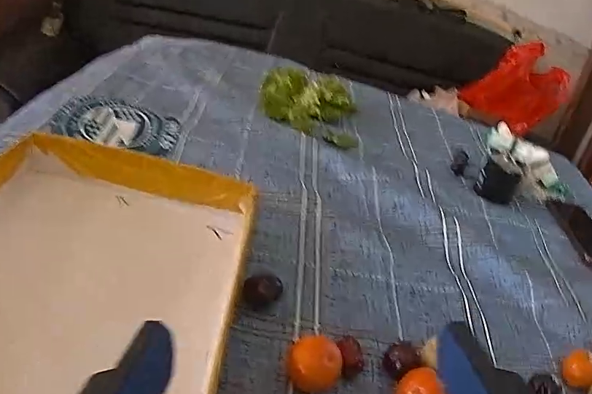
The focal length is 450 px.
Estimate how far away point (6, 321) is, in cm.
24.1
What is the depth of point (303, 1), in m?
1.509
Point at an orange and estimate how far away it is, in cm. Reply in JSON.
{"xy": [313, 357], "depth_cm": 26.5}
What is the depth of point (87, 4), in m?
1.442
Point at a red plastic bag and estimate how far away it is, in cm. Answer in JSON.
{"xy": [516, 94], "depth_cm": 124.7}
